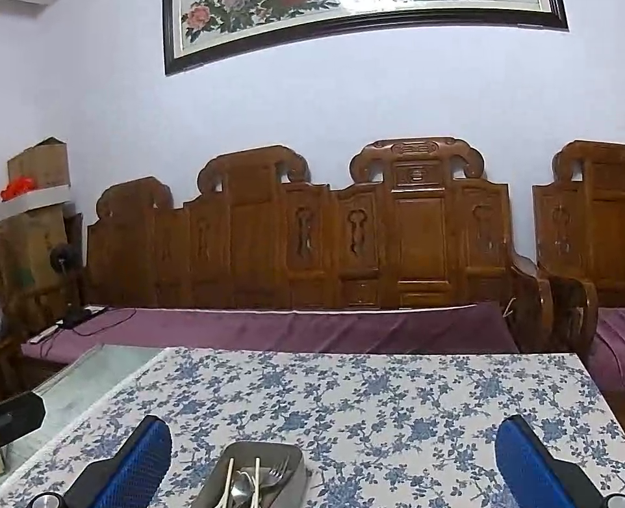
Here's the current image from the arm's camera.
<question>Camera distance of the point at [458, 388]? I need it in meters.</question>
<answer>0.72</answer>
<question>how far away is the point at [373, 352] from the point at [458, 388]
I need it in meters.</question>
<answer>0.45</answer>
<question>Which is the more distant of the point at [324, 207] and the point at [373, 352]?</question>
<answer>point at [324, 207]</answer>
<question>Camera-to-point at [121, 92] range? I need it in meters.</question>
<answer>1.87</answer>
